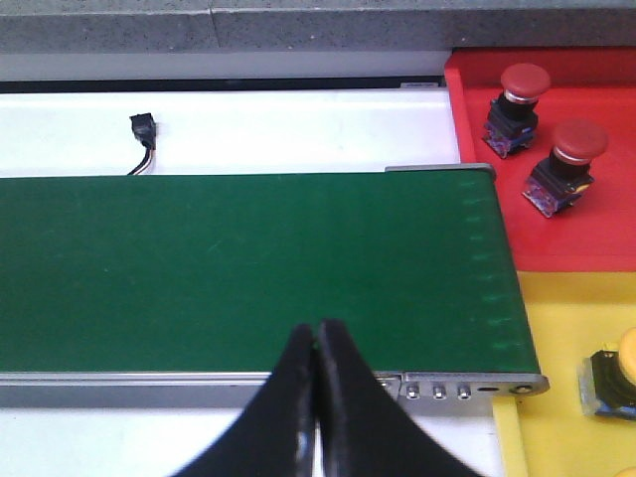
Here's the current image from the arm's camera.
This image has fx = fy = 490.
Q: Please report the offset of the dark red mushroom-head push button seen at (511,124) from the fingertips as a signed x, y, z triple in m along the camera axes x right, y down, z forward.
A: (0.164, -0.119, 0.301)
